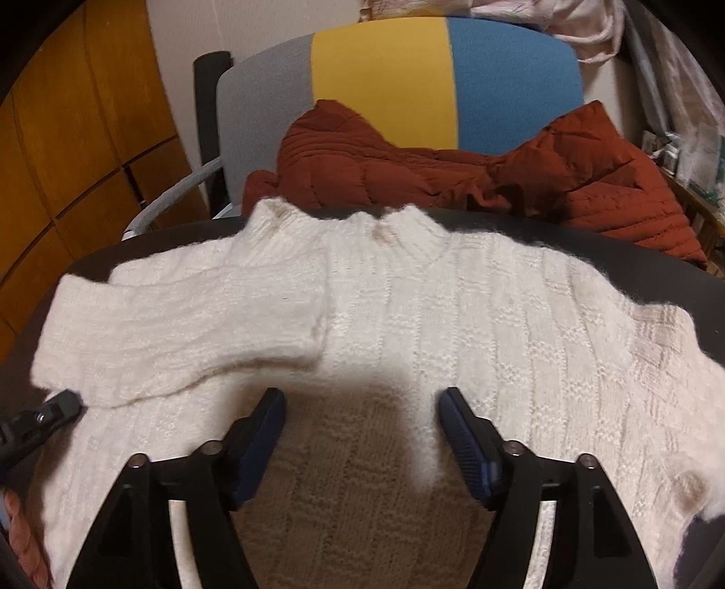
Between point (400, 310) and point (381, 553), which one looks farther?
point (400, 310)

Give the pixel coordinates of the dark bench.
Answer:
[567, 240]

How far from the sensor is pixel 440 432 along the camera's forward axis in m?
0.10

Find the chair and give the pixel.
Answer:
(384,68)

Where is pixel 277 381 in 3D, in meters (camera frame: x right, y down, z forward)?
(-0.037, 0.030, 0.117)

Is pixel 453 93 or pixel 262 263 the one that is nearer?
pixel 262 263

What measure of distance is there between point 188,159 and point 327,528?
1.53 m

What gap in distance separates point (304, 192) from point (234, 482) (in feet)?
1.45

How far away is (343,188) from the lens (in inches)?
15.03

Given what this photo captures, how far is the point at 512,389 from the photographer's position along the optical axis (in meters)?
0.10

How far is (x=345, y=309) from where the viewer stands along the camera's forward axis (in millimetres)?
142

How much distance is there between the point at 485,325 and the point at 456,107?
0.66 metres

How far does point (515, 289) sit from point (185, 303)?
201 millimetres

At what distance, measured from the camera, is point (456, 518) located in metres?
0.07

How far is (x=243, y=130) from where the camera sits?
0.66 m

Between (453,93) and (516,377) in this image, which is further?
(453,93)

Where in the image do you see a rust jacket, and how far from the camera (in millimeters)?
(498, 172), 223 millimeters

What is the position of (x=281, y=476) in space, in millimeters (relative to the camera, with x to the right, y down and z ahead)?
(-30, 62, 90)

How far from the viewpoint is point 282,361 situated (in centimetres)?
12.0

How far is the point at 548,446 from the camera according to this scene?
0.08 metres
